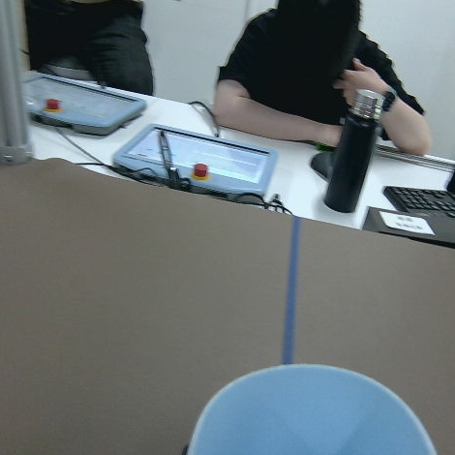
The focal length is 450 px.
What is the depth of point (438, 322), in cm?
48.6
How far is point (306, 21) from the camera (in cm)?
101.7
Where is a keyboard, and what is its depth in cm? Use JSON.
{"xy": [412, 200], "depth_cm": 94.3}
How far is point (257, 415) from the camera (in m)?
0.208
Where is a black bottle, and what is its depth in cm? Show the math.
Pixel: (363, 128)
Opposite edges: (336, 211), (373, 92)
Span in pixels = √((373 − 336)² + (211 − 92)²) = 125 px
Physical span ≈ 23.0 cm
Distance from the camera = focal length × physical span / span in pixels = 450 × 23.0 / 125 = 82.8 cm
